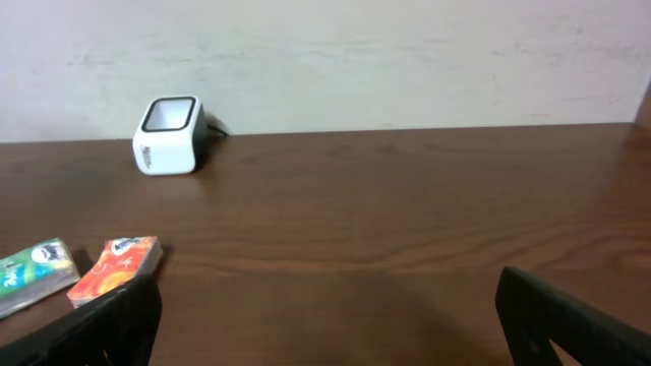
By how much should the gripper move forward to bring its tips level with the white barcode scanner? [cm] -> 38.3 cm
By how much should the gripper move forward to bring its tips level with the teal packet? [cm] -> 16.4 cm
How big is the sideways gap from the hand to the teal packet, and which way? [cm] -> 25.9 cm left
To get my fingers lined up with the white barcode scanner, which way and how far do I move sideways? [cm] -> 22.1 cm left
